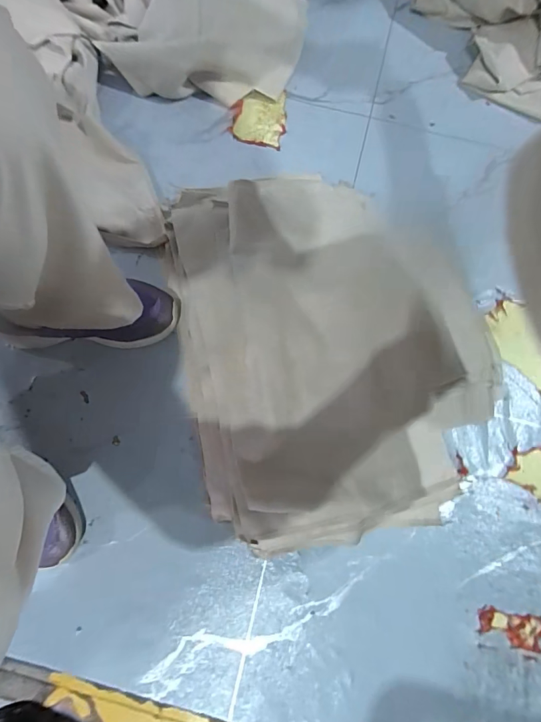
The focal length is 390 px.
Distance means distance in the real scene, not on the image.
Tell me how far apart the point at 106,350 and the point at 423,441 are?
1.551 feet

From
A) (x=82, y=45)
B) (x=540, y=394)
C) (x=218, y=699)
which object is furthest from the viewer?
(x=82, y=45)

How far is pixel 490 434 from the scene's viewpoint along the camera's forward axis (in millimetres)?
584

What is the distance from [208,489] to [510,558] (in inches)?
16.92

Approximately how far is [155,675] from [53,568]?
0.185 m

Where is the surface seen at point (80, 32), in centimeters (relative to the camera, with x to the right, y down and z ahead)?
(-33.9, -58.7, 69.7)

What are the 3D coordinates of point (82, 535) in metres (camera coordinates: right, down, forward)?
(-0.251, 0.233, 0.522)

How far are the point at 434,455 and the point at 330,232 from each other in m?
0.350

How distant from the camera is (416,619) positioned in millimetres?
521

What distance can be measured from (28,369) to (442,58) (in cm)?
94.1

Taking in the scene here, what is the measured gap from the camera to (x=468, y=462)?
1.880 feet

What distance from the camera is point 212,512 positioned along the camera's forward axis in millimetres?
532

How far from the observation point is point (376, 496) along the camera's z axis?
1.580 feet

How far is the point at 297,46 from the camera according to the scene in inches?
26.93

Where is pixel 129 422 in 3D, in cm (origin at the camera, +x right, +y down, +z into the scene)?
(-20.6, 9.0, 57.3)

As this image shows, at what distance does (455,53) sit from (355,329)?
2.122 ft

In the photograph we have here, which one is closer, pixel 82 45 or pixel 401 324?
pixel 401 324

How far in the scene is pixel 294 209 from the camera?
0.582 metres

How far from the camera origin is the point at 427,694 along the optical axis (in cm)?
49.8

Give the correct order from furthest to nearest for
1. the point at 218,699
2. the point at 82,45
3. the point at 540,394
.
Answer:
the point at 82,45 > the point at 540,394 > the point at 218,699

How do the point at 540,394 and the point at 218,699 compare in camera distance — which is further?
the point at 540,394

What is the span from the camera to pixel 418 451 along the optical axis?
50.8 centimetres
